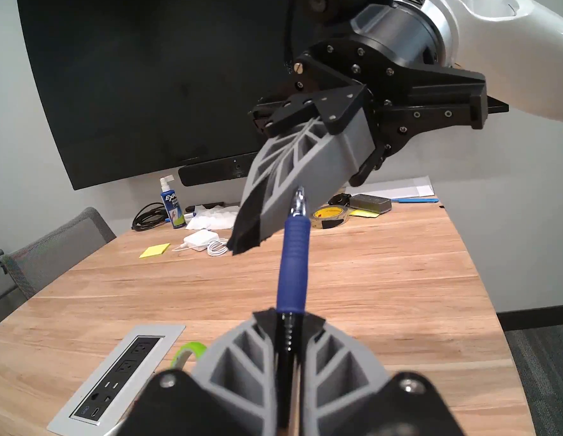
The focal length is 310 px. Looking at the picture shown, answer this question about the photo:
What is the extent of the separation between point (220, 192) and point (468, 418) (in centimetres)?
114.9

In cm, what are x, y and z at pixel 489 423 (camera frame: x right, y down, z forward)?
(21.5, 21.0, 26.5)

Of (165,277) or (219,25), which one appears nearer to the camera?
(165,277)

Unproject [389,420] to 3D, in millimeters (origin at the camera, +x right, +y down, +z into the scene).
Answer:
(24, 45, 62)

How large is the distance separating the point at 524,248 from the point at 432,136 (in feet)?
1.915

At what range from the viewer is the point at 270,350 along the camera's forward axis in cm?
9.4

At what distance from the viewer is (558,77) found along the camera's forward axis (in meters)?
0.204

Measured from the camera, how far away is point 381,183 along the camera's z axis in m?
1.103

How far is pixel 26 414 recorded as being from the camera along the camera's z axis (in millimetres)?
393

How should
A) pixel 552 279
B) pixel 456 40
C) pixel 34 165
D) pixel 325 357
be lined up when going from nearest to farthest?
pixel 325 357 → pixel 456 40 → pixel 552 279 → pixel 34 165

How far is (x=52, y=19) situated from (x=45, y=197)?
899mm

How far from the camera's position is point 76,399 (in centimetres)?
41.7

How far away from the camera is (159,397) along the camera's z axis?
70 millimetres

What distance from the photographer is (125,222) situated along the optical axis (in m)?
1.460

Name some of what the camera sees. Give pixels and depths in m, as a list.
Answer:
- pen [292,258]: 0.122 m

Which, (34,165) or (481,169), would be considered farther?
(34,165)

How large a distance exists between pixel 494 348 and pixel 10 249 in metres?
2.477

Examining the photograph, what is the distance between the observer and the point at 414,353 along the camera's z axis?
0.381 m
